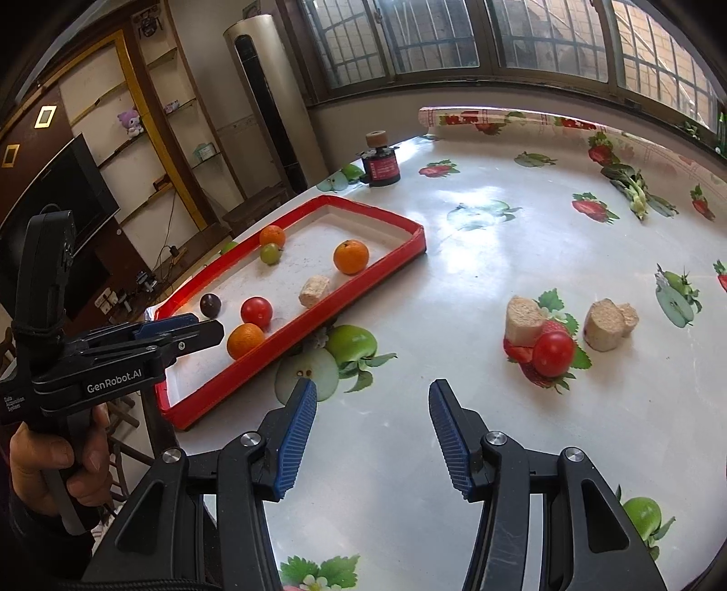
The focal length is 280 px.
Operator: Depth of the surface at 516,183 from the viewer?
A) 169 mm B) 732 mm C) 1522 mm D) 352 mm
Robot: D
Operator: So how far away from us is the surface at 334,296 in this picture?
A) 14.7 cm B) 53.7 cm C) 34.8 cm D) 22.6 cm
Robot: D
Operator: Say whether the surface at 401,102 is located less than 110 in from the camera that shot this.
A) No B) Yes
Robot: B
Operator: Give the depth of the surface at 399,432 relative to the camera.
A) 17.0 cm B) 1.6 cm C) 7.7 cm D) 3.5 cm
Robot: A
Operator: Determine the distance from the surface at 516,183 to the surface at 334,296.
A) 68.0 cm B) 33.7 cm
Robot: B
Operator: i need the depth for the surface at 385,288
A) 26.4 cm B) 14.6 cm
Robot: A
